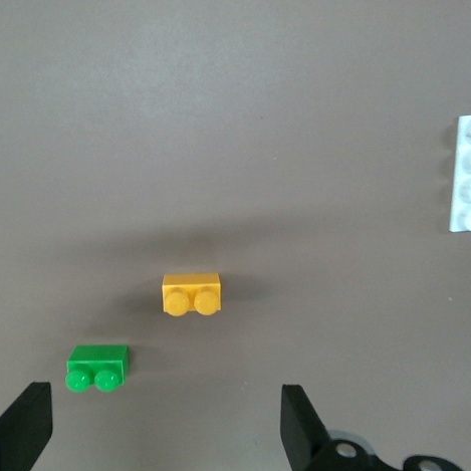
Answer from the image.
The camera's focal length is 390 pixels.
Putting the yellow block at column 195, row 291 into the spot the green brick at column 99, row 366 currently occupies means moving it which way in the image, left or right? left
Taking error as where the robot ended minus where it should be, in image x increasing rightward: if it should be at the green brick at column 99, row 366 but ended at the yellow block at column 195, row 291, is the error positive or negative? positive
